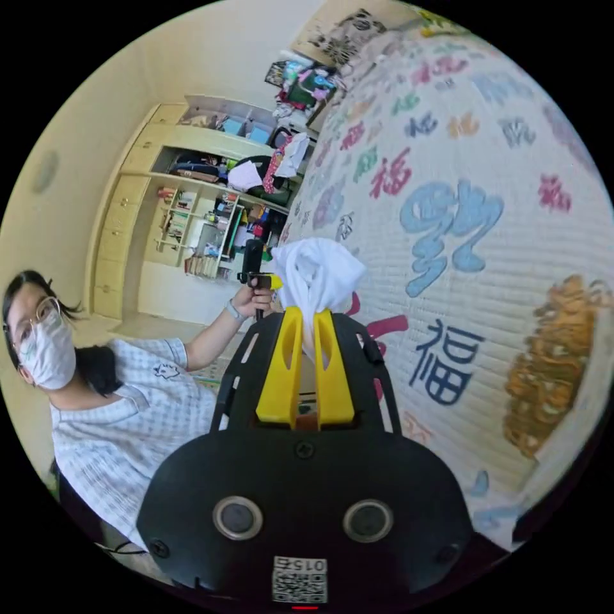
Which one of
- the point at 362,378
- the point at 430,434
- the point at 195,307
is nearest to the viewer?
the point at 362,378

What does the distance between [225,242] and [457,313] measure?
200.4 cm

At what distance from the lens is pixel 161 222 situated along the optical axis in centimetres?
159.5

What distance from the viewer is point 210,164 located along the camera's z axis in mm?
1382

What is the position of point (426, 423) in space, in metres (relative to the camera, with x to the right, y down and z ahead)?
(0.107, 0.100, 0.120)

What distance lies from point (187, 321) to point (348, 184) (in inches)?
96.69

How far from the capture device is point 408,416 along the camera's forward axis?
139 mm

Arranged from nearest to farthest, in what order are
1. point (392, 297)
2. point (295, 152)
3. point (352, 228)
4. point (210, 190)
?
1. point (392, 297)
2. point (352, 228)
3. point (295, 152)
4. point (210, 190)

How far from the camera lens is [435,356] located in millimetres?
133

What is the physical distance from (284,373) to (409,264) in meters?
0.176

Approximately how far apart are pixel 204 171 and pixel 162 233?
2.889ft

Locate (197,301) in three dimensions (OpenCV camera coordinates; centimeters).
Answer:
(-139.0, -13.0, 205.2)

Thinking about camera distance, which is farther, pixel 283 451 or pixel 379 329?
pixel 379 329

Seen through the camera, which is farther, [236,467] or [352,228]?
[352,228]

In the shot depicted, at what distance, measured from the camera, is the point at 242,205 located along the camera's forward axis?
171.2cm

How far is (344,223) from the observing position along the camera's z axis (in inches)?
12.13

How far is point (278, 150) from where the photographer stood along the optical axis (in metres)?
1.040

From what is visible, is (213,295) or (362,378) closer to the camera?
(362,378)

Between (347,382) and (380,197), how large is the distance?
0.270 m

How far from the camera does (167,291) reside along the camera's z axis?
1877 mm

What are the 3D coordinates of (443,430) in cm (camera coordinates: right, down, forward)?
(11.5, 9.9, 10.4)

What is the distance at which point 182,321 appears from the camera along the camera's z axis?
2.053 metres

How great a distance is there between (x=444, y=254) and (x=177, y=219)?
246.3cm
